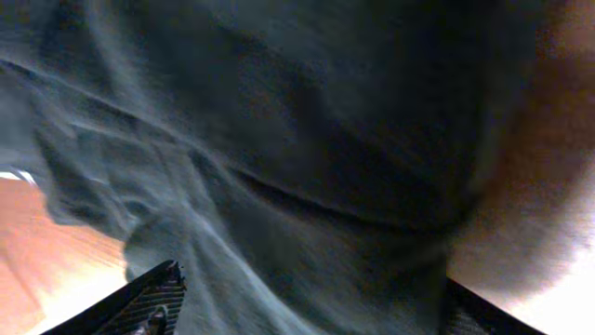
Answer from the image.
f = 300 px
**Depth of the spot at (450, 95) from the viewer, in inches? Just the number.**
2.6

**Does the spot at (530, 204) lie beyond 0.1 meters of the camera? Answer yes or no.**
no

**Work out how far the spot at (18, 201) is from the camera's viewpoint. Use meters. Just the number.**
0.380

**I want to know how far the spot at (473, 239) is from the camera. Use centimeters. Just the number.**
8.0

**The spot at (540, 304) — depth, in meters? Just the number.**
0.077

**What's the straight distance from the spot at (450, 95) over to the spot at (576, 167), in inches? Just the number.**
1.1

